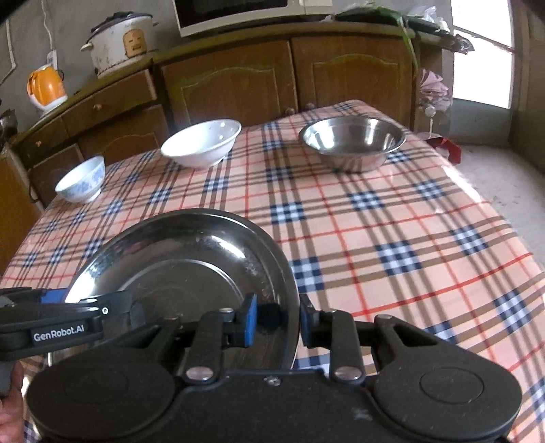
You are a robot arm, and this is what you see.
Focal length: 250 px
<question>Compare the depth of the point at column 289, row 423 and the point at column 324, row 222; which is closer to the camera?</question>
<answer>the point at column 289, row 423</answer>
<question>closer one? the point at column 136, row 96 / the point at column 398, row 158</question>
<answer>the point at column 398, row 158</answer>
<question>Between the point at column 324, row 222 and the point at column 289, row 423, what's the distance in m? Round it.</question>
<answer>0.26 m</answer>
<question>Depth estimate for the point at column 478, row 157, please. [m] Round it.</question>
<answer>1.18 m</answer>
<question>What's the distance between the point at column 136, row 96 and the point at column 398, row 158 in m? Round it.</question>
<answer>0.70 m</answer>
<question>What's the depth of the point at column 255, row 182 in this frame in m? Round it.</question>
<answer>0.38 m</answer>
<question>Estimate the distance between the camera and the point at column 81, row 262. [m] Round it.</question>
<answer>0.31 m</answer>
